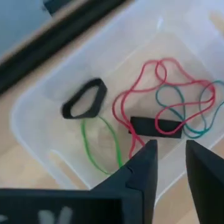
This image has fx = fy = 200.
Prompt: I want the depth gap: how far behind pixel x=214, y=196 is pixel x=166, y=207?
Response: Approximately 0.164 meters.

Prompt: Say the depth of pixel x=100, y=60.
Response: Approximately 0.236 meters.

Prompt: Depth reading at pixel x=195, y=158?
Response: Approximately 0.080 meters.

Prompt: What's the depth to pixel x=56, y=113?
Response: Approximately 0.240 meters.

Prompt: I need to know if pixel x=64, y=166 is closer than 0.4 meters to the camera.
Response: Yes.

